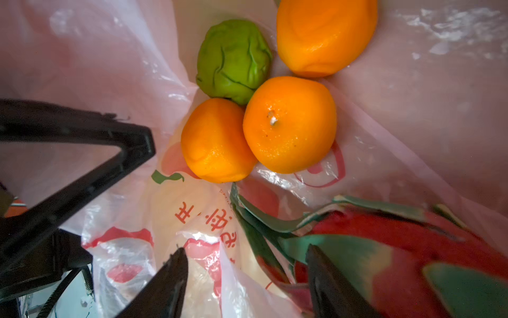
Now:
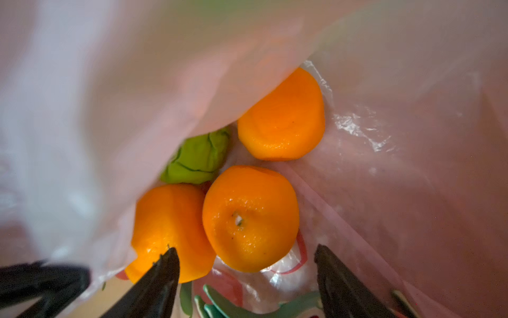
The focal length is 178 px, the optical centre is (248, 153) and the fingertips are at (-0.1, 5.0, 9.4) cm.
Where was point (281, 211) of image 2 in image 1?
[315, 110]
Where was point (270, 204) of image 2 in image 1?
[304, 103]
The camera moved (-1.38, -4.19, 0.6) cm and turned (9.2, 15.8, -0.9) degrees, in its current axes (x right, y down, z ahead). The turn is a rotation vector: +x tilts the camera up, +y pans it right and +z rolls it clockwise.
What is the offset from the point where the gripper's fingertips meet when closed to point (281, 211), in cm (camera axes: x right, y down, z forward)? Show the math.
In image 1: (315, 110)
Lens distortion: small, but non-square pixels can throw off triangulation
Estimated depth ≈ 12.0 cm
Right of the camera ≈ 2.2 cm
Down from the camera ≈ 3.6 cm
Offset = (right, down, depth) − fingertips = (2.2, 3.6, 12.0) − (-0.1, 5.0, 9.4) = (2.3, -1.4, 2.6) cm
Would the fingertips close on that exact spot? no
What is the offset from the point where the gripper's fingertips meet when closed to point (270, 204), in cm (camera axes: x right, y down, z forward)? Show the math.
In image 1: (304, 103)
Lens distortion: small, but non-square pixels can throw off triangulation
Estimated depth ≈ 11.9 cm
Right of the camera ≈ 1.5 cm
Down from the camera ≈ 3.2 cm
Offset = (right, down, depth) − fingertips = (1.5, 3.2, 11.9) − (-0.1, 5.0, 9.4) = (1.6, -1.8, 2.5) cm
Would the fingertips close on that exact spot? no
